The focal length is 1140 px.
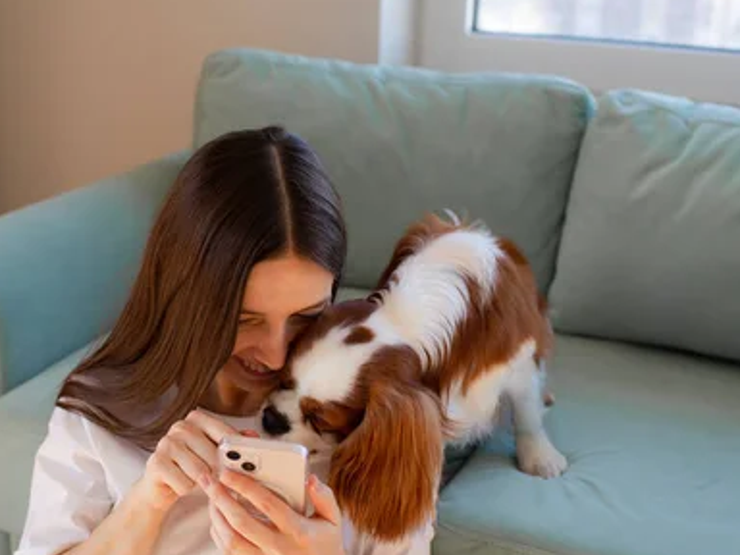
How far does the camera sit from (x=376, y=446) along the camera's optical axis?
1.17 meters

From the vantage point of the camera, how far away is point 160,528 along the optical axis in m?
1.14

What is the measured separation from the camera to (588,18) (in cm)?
254

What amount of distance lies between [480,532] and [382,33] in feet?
4.38

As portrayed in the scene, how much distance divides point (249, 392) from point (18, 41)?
5.90 ft

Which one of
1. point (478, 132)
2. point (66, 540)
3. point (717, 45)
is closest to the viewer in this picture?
point (66, 540)

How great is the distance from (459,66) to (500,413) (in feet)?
3.90

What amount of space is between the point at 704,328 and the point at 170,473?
1.13 m

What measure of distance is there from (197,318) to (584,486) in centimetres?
66

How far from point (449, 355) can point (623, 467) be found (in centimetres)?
37

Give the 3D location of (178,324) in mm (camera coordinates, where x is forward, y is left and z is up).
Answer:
(1166, 198, -49)

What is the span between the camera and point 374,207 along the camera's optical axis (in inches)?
82.8

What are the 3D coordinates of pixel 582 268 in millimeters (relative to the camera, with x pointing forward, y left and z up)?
(1979, -363, 14)

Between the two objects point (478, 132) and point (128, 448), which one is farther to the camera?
point (478, 132)

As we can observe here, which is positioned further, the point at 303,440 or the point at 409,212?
the point at 409,212

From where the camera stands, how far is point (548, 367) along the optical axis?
188 cm

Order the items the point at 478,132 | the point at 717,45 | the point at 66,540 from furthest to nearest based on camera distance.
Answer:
1. the point at 717,45
2. the point at 478,132
3. the point at 66,540

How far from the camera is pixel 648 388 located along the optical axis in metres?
1.85

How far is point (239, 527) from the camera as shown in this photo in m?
1.03

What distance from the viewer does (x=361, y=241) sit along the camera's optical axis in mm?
2119

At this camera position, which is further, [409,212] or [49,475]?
[409,212]

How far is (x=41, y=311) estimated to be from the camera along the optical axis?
1.84 metres

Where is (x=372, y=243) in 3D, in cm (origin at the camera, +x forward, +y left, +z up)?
(211, 0, 6)
